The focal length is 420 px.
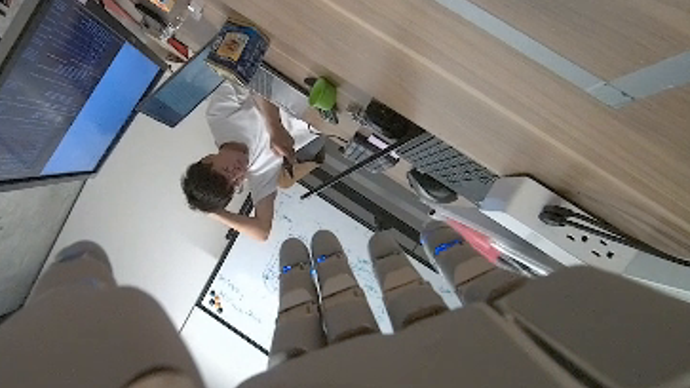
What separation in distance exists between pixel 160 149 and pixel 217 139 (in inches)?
25.51

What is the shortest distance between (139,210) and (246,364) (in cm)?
100.5

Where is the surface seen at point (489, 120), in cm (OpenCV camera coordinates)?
(12.8, -6.0, 43.1)

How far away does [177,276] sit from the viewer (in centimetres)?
222.3

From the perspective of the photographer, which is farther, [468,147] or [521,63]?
[468,147]

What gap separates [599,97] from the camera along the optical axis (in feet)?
1.003

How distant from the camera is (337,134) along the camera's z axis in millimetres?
1143

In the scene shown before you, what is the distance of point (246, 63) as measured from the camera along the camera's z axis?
70.3 centimetres

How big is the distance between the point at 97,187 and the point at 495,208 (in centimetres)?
228.7

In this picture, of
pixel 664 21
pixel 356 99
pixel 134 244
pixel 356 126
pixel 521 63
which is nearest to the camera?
pixel 664 21

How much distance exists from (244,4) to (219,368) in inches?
83.69

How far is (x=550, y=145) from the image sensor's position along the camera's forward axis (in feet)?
1.345

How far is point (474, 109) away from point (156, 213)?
7.067 ft

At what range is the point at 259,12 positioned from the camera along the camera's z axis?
0.504m

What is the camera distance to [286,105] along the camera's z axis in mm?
1131

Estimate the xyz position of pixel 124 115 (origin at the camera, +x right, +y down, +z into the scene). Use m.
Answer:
(-0.590, -0.196, 1.054)

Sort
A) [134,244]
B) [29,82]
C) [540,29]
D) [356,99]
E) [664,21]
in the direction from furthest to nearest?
[134,244]
[356,99]
[29,82]
[540,29]
[664,21]

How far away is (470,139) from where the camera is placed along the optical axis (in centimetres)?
50.6

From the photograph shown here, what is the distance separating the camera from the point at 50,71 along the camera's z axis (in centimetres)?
62.6

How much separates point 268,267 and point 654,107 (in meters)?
1.884

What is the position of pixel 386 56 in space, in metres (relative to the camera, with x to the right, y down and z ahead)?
(0.035, -0.118, 0.423)

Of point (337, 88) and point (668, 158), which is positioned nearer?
point (668, 158)

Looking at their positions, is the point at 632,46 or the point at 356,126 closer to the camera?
the point at 632,46
